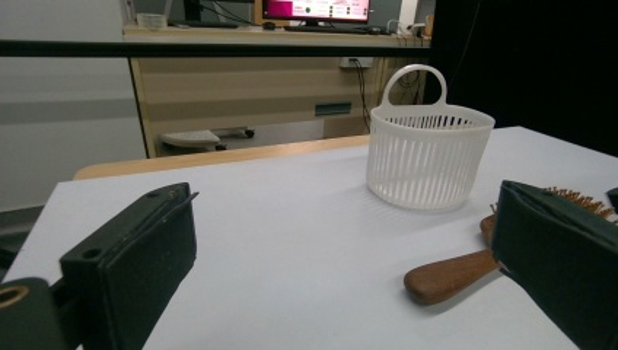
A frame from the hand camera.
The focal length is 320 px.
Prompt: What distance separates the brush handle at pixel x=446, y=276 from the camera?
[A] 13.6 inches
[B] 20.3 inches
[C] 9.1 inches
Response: [C] 9.1 inches

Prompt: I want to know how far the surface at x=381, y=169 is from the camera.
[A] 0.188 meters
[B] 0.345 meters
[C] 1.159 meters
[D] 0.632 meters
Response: [B] 0.345 meters

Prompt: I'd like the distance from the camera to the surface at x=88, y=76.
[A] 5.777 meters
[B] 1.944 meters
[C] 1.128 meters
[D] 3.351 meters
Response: [C] 1.128 meters

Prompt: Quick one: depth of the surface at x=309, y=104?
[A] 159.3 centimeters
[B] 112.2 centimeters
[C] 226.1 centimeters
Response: [A] 159.3 centimeters

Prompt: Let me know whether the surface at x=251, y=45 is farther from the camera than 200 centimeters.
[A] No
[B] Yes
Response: [A] No

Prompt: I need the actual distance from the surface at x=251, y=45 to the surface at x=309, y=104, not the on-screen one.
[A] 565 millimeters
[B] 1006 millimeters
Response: [A] 565 millimeters

